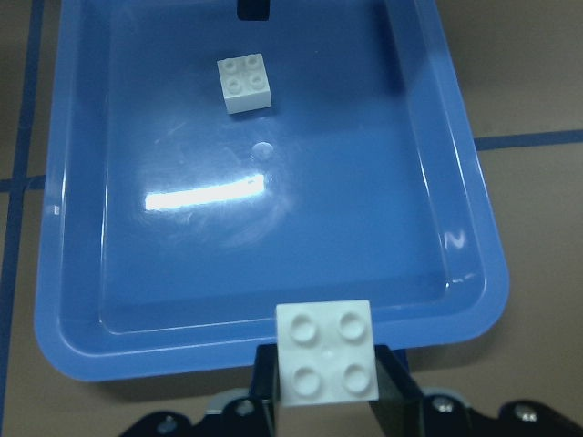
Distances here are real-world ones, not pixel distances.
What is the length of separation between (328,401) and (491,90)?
0.884ft

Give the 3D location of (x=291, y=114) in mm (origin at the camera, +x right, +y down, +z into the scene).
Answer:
(-2, -75, 303)

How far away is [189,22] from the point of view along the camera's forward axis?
1.082ft

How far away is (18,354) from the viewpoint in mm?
252

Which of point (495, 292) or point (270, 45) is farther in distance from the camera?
point (270, 45)

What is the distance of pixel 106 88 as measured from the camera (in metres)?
0.309

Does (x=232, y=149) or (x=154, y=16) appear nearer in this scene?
(x=232, y=149)

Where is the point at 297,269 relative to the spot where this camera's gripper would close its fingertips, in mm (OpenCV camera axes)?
(-9, -25, 107)

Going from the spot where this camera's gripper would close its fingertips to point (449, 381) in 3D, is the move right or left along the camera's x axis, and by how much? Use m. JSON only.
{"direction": "right", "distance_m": 0.079}

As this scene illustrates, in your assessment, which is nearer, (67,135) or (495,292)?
(495,292)

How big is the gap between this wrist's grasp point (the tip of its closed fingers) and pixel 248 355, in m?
0.075

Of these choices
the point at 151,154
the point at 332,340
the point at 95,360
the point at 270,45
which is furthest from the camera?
the point at 270,45

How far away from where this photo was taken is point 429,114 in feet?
0.932

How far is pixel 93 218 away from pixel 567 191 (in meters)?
0.314

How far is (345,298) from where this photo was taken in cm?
26.1

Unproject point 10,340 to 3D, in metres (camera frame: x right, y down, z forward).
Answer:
(-0.171, 0.074, 0.255)

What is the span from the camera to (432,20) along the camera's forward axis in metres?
0.291

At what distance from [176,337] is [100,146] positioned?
14.5 centimetres

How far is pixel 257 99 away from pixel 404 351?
19.0cm

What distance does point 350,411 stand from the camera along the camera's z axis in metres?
0.242

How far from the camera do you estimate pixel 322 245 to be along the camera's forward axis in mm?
272

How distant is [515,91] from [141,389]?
32.3 cm

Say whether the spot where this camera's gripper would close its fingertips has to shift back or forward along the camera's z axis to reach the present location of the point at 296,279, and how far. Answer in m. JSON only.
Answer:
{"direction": "forward", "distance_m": 0.105}

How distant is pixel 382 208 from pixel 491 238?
0.225ft

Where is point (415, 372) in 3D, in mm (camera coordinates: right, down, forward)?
(72, 91, 249)

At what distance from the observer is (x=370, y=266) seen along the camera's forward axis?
26.7 centimetres

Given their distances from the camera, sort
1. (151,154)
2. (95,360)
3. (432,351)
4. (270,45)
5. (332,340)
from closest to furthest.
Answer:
1. (332,340)
2. (95,360)
3. (432,351)
4. (151,154)
5. (270,45)
